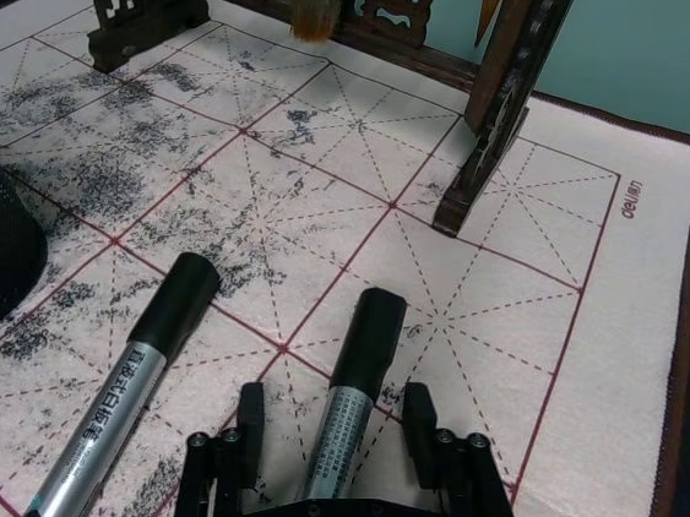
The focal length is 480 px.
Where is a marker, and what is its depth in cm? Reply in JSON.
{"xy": [177, 306], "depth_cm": 19.6}
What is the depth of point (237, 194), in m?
0.257
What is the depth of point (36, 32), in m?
0.354
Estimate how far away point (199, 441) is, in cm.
14.0
